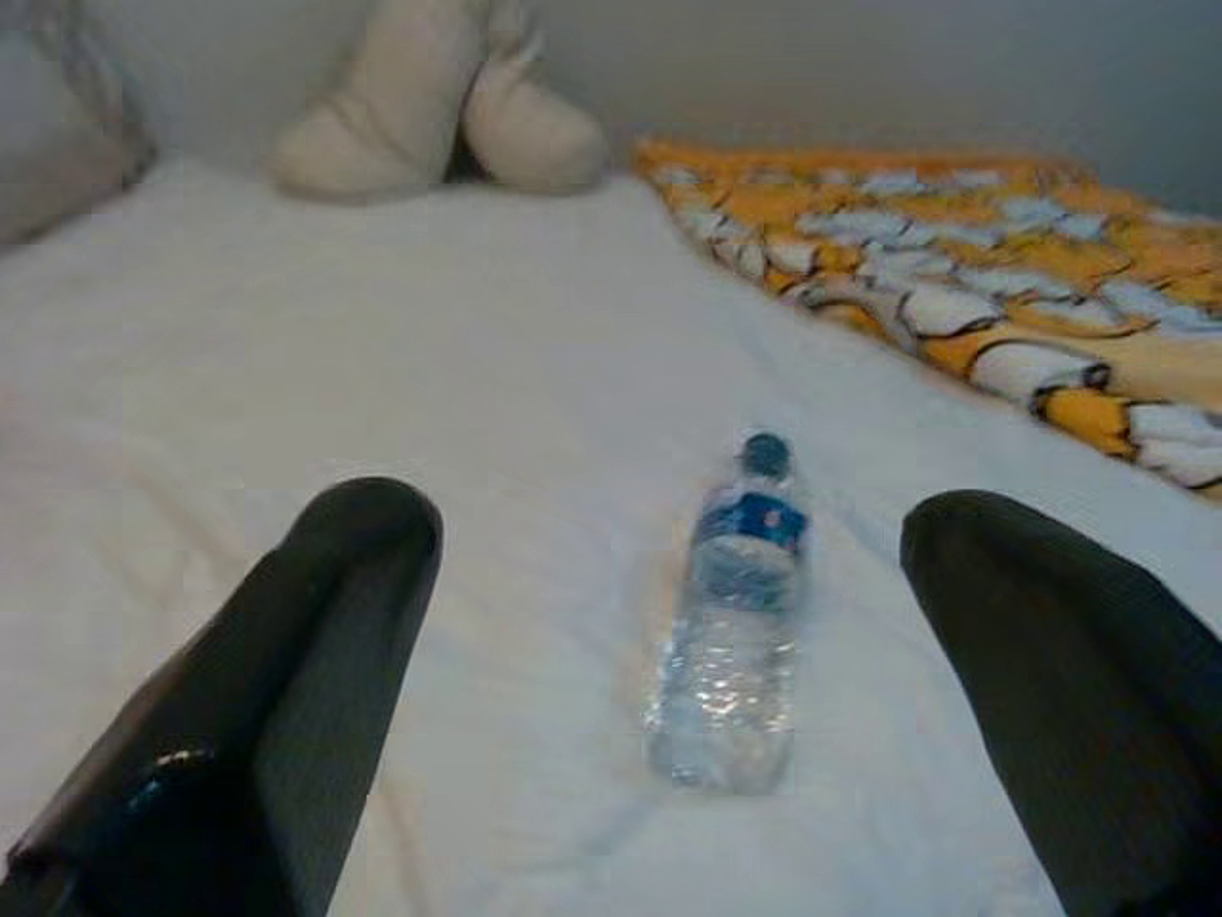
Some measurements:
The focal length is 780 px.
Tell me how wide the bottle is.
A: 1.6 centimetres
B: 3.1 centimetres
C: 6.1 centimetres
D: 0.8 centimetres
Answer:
C
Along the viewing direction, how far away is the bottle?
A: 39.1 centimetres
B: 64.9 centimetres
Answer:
A
